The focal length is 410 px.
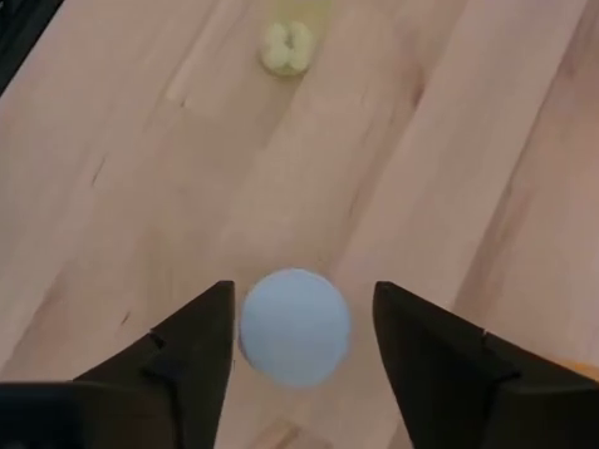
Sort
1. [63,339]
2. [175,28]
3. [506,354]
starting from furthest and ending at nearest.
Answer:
[175,28] → [63,339] → [506,354]

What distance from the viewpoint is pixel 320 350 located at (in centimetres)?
9.3

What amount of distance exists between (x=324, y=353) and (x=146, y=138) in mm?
112

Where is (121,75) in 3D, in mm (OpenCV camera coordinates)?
(-72, -60, 160)

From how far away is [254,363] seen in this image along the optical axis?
0.302ft

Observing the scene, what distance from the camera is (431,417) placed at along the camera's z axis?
0.257ft

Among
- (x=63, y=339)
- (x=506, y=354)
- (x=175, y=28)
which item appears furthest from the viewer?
(x=175, y=28)

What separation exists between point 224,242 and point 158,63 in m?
0.079

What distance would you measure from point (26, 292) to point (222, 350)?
0.104 m

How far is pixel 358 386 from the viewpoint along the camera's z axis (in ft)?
0.496

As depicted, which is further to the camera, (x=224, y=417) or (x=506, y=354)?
(x=224, y=417)

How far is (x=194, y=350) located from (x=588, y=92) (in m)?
0.192

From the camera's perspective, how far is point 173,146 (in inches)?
6.21

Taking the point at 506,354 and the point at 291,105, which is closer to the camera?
the point at 506,354

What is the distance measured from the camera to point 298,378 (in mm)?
92

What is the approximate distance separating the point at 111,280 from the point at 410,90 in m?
0.140

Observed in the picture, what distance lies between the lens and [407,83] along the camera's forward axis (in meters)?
0.170

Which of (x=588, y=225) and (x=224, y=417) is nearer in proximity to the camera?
(x=224, y=417)

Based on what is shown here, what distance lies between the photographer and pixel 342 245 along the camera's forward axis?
0.158 metres

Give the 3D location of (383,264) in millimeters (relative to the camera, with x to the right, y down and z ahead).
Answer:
(32, 15, 159)

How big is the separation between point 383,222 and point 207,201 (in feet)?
0.226

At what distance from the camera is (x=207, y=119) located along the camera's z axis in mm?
161

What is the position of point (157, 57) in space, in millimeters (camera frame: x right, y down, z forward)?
(-58, -69, 163)
